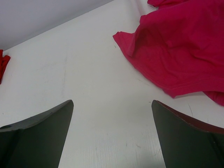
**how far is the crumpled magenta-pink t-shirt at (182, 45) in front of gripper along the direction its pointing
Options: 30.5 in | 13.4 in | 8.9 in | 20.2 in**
8.9 in

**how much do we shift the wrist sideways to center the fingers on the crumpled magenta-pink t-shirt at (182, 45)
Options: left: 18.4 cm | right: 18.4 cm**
right: 18.4 cm

